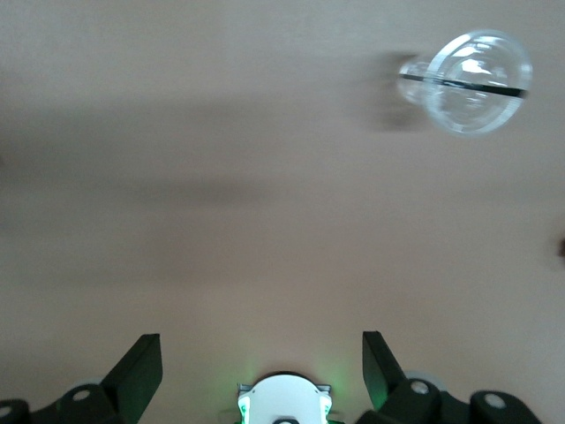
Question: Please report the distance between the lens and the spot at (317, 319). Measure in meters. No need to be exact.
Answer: The spot at (317, 319) lies at roughly 0.62 meters from the camera.

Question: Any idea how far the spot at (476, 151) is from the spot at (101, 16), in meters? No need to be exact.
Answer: As the crow flies, the spot at (476, 151) to the spot at (101, 16) is 0.54 meters.

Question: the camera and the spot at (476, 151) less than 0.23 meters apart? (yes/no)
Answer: no

